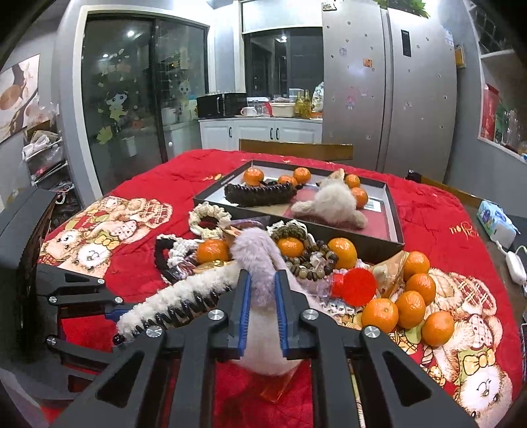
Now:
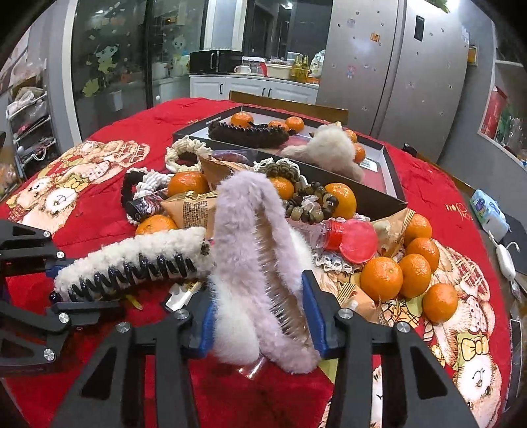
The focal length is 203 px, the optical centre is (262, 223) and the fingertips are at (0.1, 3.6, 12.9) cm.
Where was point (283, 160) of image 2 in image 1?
[292, 222]
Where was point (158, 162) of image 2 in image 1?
[182, 224]
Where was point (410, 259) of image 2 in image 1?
[405, 297]
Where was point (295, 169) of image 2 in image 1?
[303, 229]
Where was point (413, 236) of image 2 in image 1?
[412, 272]
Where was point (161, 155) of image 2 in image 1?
[184, 217]
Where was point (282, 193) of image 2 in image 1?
[293, 252]
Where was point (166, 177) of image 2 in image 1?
[193, 243]
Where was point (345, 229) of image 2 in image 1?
[346, 279]
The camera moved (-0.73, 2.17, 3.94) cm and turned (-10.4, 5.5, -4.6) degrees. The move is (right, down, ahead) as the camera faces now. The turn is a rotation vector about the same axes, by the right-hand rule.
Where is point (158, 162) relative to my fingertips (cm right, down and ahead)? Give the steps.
Match in image 1: (182, 224)
Lens distortion: too large to triangulate
Depth ≈ 25.8 cm
Right of the camera ≈ -15.1 cm
Down from the camera ≈ -8.9 cm
From the fingertips = (right, down, depth) − fingertips = (-15.1, -8.9, 25.8) − (0.1, 3.6, 12.9) = (-15.2, -12.5, 12.9) cm
Would closing now pinch that exact spot? no
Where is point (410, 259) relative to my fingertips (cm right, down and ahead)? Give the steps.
Match in image 1: (405, 297)
Lens distortion: noticeable, but triangulation still works here
Corrected for the turn = (405, 297) rotated by (10.4, -5.5, 4.6) degrees = (367, 264)
Disparity in x = 367 − 410 = -43 px
Pixels from centre = 367 − 262 = 105 px
Depth = (focal length × move right − pixels from centre × move ahead) / disparity = (203 × (-0.73) − 105 × 3.94) / (-43) = (-148.19 − 413.7) / (-43) = -561.89 / (-43) = 13.1 cm
Right of the camera ≈ 12.0 cm
Down from the camera ≈ 2.9 cm
From the fingertips = (right, down, depth) − fingertips = (12.0, 2.9, 13.1) − (0.1, 3.6, 12.9) = (11.9, -0.7, 0.2) cm
Would closing now pinch that exact spot? no
